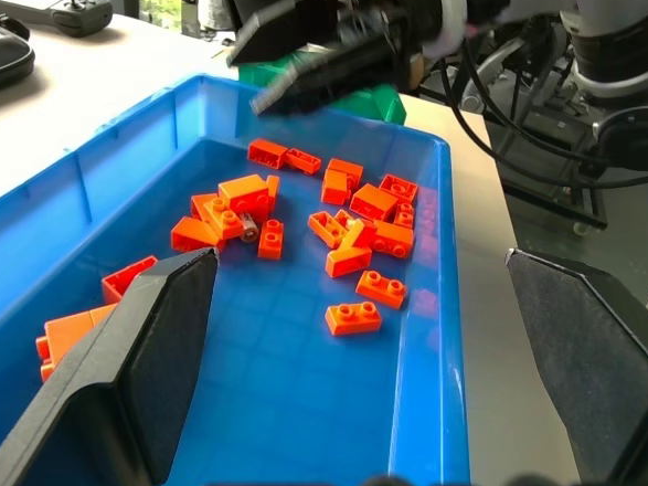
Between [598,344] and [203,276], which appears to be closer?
[598,344]

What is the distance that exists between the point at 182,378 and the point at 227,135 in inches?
13.94

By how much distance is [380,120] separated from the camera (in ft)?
1.250

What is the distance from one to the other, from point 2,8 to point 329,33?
21.74 inches

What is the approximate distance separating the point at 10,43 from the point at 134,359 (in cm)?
54.5

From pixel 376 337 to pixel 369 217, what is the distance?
122mm

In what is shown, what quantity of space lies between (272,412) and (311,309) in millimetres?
72

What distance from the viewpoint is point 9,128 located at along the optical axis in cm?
37.5

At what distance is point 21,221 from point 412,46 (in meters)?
0.221

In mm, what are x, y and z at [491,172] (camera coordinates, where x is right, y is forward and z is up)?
(187, 485, 78)

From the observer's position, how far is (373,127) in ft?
1.250

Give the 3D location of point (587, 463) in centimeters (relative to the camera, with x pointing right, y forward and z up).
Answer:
(4.4, 7.2, -3.7)

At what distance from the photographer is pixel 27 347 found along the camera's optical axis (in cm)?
20.7

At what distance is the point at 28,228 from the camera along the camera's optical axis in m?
0.222

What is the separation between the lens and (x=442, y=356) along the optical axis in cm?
18.4

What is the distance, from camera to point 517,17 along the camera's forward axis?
25.6 cm

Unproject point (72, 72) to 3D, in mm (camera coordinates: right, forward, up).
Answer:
(-291, 501, 197)

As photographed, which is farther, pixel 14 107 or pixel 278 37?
pixel 14 107

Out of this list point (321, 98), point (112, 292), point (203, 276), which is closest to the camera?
point (203, 276)

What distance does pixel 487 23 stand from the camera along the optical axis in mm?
249

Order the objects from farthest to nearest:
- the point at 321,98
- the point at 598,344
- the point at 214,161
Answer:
the point at 214,161
the point at 321,98
the point at 598,344

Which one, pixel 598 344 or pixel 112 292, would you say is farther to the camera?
pixel 112 292

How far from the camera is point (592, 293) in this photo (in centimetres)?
7.3
